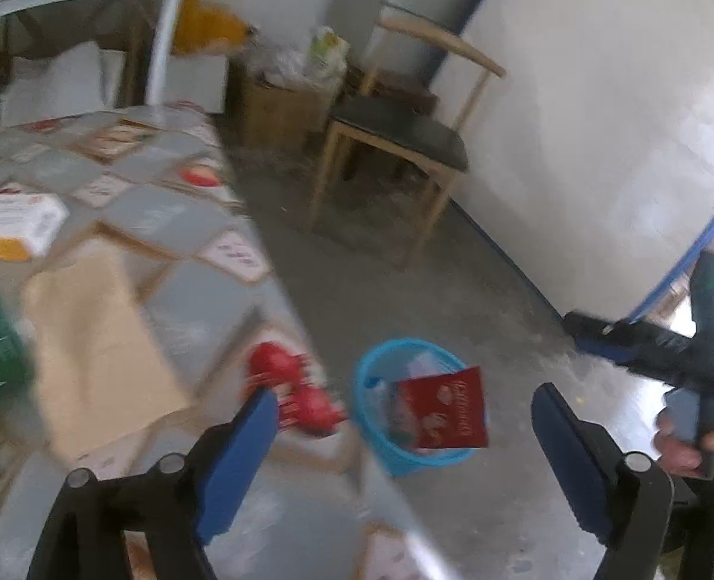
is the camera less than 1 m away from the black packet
Not in the image

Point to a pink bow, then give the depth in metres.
Not in the image

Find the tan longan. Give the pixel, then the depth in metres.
Tan longan not found

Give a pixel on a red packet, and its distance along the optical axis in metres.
<444, 408>, 0.590 m

